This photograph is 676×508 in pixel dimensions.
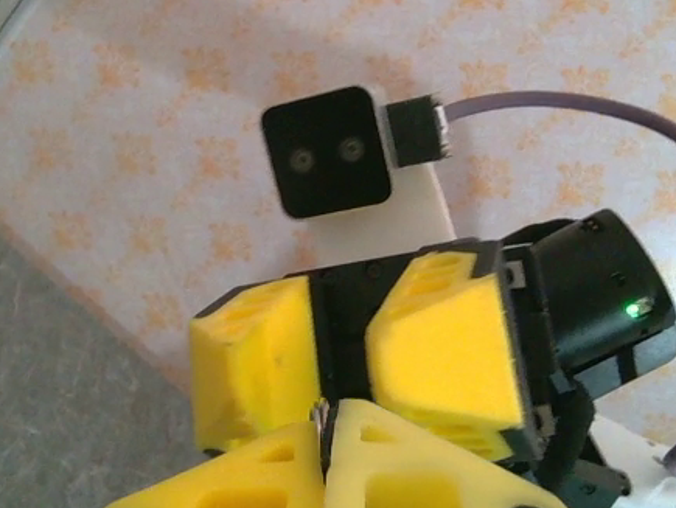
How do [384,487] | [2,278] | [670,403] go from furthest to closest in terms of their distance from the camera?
[670,403], [2,278], [384,487]

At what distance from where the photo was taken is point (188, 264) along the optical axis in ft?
2.27

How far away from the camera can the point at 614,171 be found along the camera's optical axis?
0.61m

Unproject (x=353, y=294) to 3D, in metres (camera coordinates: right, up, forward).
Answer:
(0.005, -0.013, 0.206)

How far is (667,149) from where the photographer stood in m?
0.60

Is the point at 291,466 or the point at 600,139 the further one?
the point at 600,139

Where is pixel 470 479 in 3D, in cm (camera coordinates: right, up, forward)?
(1.5, -2.6, 7.2)

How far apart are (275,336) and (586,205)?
54.9 centimetres

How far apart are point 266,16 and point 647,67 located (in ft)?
1.21

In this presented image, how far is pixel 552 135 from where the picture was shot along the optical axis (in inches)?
23.82

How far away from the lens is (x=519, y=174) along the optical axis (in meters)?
0.62

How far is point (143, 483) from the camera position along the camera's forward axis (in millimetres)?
574

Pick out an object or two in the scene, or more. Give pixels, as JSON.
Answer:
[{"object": "ring", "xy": [322, 418]}]

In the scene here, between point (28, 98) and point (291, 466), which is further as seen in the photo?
point (28, 98)

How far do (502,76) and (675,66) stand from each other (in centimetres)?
15.8

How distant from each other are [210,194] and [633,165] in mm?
436

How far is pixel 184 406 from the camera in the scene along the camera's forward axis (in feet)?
2.25

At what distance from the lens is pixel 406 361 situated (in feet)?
0.40
